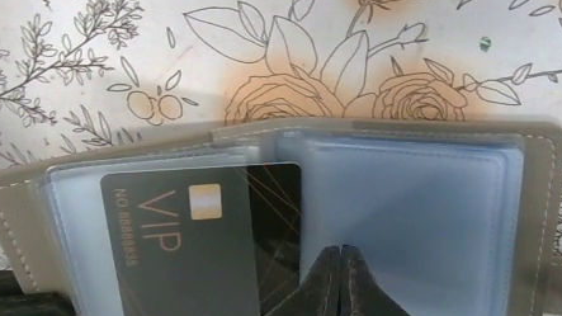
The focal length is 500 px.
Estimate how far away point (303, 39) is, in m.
0.138
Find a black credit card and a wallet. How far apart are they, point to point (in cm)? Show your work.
Black credit card: at (206, 239), depth ≈ 14.4 cm
Wallet: at (448, 207), depth ≈ 13.7 cm
Offset in the image plane ≈ 6.9 cm
Depth offset = 14.4 − 13.7 = 0.7 cm
Total distance = √(offset in the image plane² + depth offset²) = √(6.9² + 0.7²) = 6.9 cm
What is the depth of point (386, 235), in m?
0.144
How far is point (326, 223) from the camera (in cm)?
14.6
